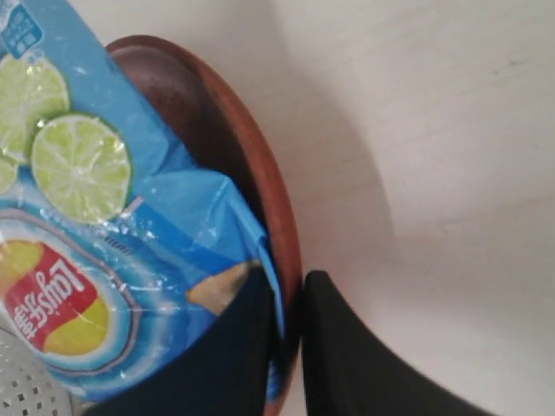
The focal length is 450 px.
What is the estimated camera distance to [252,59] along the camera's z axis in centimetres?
13.8

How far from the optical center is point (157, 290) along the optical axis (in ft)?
0.381

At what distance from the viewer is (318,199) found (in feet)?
0.438

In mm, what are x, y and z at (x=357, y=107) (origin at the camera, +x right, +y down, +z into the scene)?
(22, -27, 122)

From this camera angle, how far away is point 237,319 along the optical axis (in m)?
0.089

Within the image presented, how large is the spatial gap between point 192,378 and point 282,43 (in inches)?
3.85

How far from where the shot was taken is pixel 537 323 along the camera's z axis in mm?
108

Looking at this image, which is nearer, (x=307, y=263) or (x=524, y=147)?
(x=524, y=147)

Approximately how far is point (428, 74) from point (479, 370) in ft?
0.251

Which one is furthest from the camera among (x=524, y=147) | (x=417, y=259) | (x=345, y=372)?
(x=417, y=259)

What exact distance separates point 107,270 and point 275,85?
7.1 centimetres

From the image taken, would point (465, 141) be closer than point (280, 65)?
Yes

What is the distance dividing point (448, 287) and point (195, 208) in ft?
0.224

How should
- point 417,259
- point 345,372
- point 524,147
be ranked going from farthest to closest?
point 417,259 > point 524,147 > point 345,372

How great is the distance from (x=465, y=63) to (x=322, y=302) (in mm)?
64

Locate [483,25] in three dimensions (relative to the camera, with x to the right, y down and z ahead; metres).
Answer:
(0.046, -0.041, 0.101)

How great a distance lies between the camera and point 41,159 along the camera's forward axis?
0.372ft

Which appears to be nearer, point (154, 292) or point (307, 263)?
point (154, 292)

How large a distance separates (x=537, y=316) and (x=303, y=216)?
0.214ft

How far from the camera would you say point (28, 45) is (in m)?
0.107

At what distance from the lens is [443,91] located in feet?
0.355

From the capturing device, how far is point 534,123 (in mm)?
99

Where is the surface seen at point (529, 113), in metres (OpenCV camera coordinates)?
(0.055, -0.021, 0.099)
